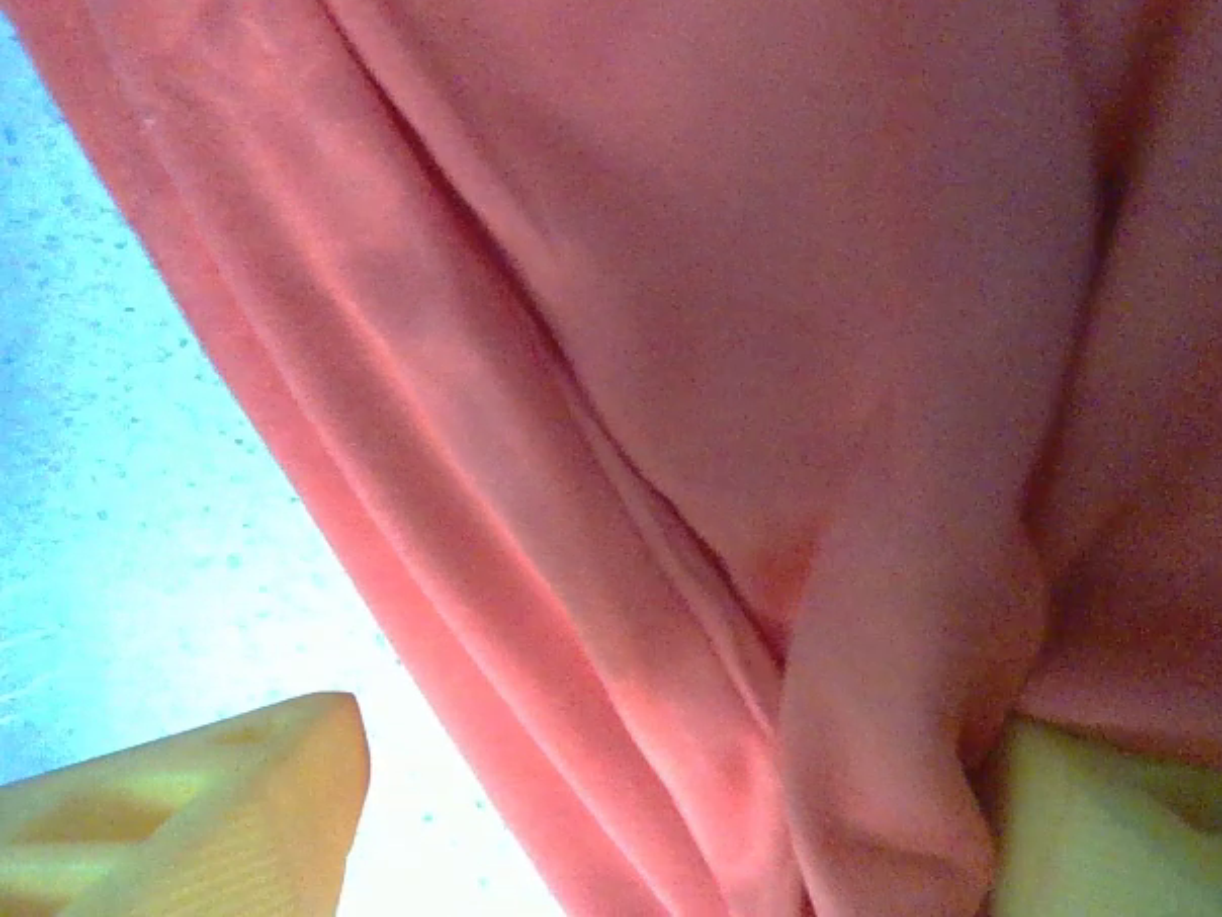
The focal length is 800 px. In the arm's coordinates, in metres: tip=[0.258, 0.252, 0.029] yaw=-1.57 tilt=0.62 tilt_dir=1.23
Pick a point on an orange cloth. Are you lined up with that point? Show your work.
Orange cloth: at (761, 351)
Where the gripper would land, going straight down: (720, 679)
Error right in the image ≈ 0.002 m
Error up in the image ≈ 0.043 m
Image right, in the arm's axes = (cos(yaw), sin(yaw)) = (cos(-1.57), sin(-1.57)) = (0.001, -1.000)
Image up, in the arm's axes = (-sin(yaw), cos(yaw)) = (1.000, 0.001)
Move = error right × image right + error up × image up = 0.002 × (0.001, -1.000) + 0.043 × (1.000, 0.001) = (0.043, -0.002) m
Goal = tip + move = (0.258, 0.252) + (0.043, -0.002) = (0.301, 0.250) m
Distance to move = √(0.043² + (-0.002)²) = 0.043 m
Lined up (within 0.02 m)? 0.043 ≥ 0.02, so no
